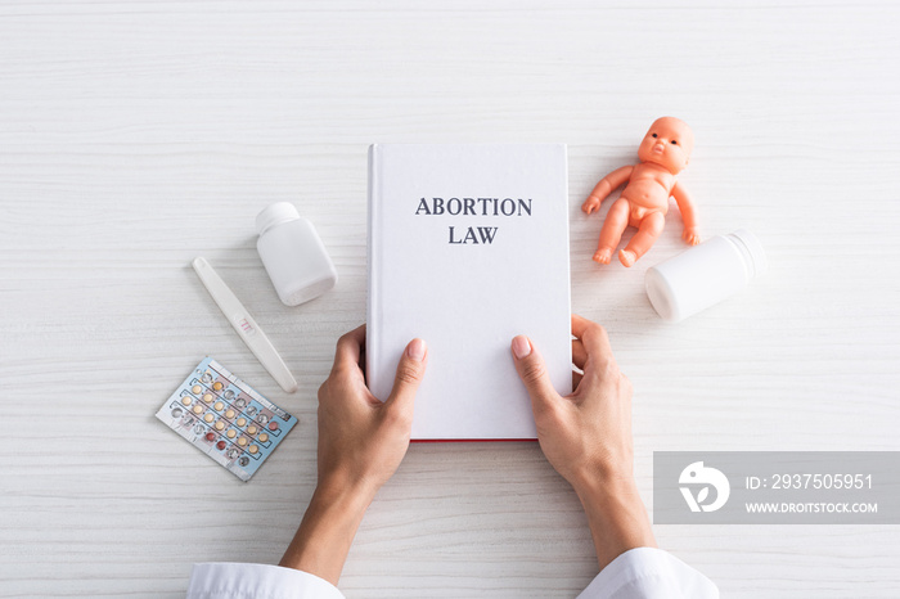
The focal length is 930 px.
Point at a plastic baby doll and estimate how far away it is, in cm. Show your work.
Location: (647, 193)
Opposite edges: (608, 262), (683, 121)
Size in pixels = √((683 − 608)² + (262 − 121)²) = 160 px
Real size ≈ 12.8 cm
Depth = focal length × real size ÷ size in pixels = 930 × 12.8 ÷ 160 = 74.4 cm
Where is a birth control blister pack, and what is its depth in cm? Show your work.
Location: (225, 418)
Opposite edges: (175, 390), (274, 449)
Size in pixels = √((274 − 175)² + (449 − 390)²) = 115 px
Real size ≈ 9.0 cm
Depth = focal length × real size ÷ size in pixels = 930 × 9.0 ÷ 115 = 72.8 cm
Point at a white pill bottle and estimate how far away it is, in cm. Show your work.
Location: (705, 274)
Opposite edges: (651, 301), (761, 247)
Size in pixels = √((761 − 651)² + (301 − 247)²) = 123 px
Real size ≈ 9.7 cm
Depth = focal length × real size ÷ size in pixels = 930 × 9.7 ÷ 123 = 73.3 cm
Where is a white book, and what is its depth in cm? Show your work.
Location: (469, 278)
Opposite edges: (467, 147), (469, 437)
Size in pixels = √((469 − 467)² + (437 − 147)²) = 290 px
Real size ≈ 21.2 cm
Depth = focal length × real size ÷ size in pixels = 930 × 21.2 ÷ 290 = 68.0 cm
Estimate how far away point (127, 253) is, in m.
0.765
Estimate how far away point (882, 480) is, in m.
0.725
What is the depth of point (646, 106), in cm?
79.9
